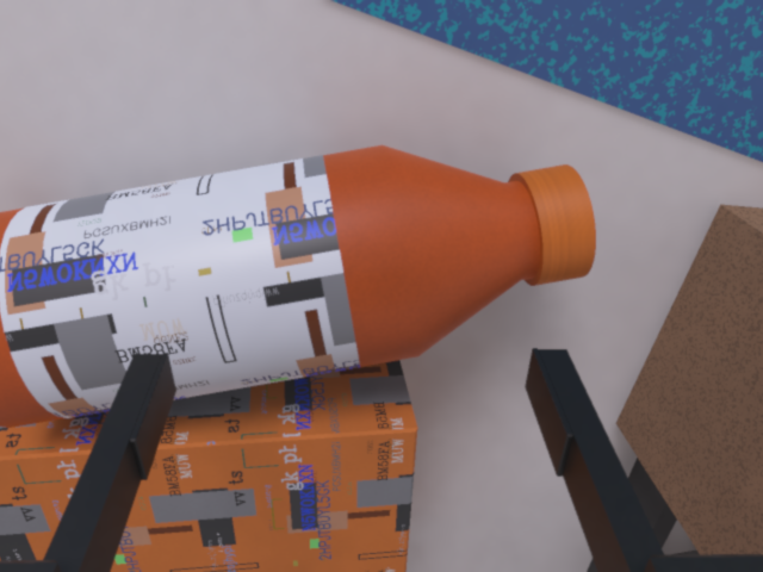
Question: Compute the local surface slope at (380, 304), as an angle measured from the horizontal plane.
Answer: 9°

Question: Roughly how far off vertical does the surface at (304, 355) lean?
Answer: 74°

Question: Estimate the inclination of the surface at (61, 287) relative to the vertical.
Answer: 50°

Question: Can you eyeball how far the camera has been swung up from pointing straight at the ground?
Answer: 33°

